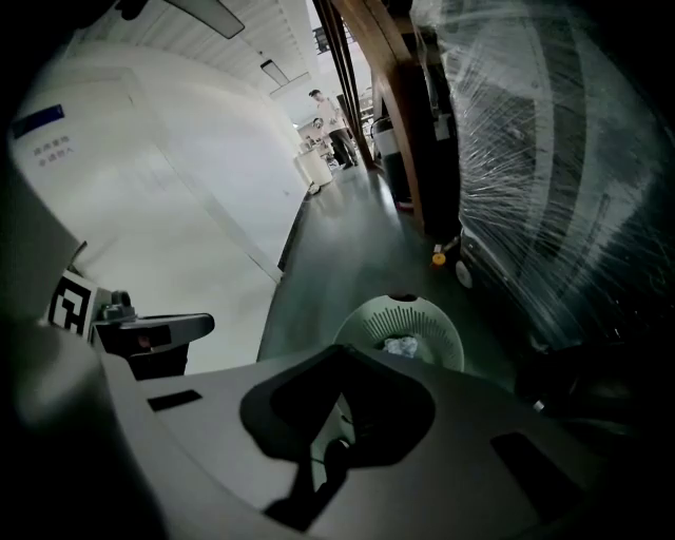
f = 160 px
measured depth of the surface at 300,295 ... 1078 millimeters
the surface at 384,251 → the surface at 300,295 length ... 644 millimeters
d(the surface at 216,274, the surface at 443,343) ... 1125 millimeters
